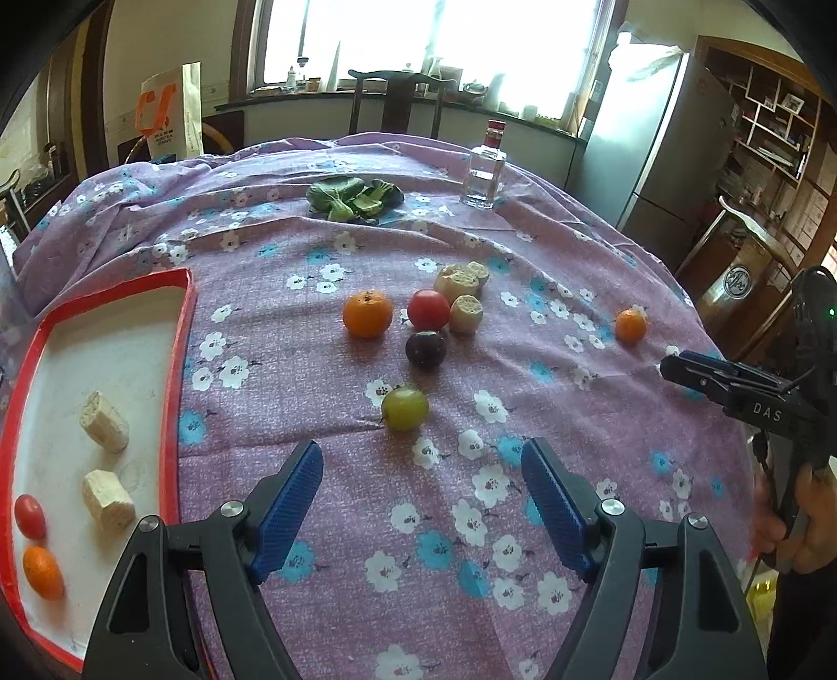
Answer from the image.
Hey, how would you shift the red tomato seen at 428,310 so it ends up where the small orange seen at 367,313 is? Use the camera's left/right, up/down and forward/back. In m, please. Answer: Left: 0.043 meters, then down: 0.004 meters, then back: 0.016 meters
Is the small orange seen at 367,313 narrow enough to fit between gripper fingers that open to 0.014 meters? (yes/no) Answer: No
